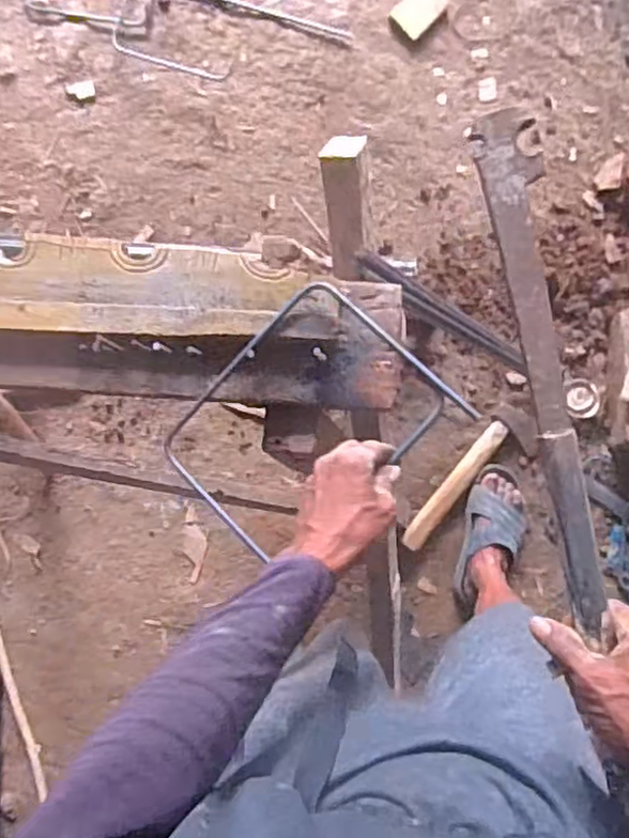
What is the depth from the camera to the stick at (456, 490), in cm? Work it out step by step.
Opposite edges: (503, 423), (405, 549)
Physical size across the view ~ 31.6 cm
Size in the image = sqrt((503 - 405)**2 + (549 - 423)**2) = 160 px
Focal length ~ 710 px
Distance = focal length * physical size / size in the image = 710 * 31.6 / 160 = 140.2 cm
